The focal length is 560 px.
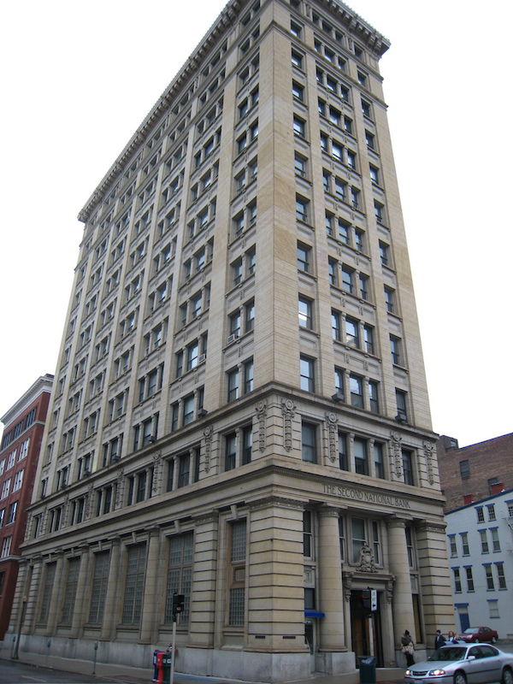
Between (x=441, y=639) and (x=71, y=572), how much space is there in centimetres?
3104

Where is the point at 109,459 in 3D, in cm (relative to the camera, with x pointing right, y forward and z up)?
(-1200, 4553, -962)

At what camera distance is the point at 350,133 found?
4394 cm

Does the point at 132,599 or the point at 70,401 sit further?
the point at 70,401

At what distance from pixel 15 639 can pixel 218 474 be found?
27.1m

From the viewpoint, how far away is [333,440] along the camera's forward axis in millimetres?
29203

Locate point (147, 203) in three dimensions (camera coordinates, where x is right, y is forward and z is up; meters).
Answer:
(-11.05, 56.41, 14.00)

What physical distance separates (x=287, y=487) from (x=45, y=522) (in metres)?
37.0

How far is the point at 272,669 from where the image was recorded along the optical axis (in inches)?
888

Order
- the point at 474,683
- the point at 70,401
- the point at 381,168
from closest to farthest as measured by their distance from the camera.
the point at 474,683 → the point at 381,168 → the point at 70,401

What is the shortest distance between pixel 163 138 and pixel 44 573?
43.8m

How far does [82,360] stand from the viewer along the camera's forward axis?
59.8m

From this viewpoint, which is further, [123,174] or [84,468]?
[123,174]

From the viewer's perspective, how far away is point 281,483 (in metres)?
26.0

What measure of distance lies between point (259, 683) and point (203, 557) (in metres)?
7.37

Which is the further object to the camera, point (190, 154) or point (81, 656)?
point (190, 154)

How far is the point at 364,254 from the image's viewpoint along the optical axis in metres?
38.6

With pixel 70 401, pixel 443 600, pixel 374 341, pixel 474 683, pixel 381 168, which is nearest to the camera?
pixel 474 683

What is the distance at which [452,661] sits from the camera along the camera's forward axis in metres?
20.2

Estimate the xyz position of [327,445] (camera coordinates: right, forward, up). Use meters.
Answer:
(3.67, 28.92, -5.36)

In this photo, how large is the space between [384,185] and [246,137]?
38.3ft

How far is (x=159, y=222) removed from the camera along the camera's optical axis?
51656 millimetres

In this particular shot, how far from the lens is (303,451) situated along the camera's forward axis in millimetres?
28562
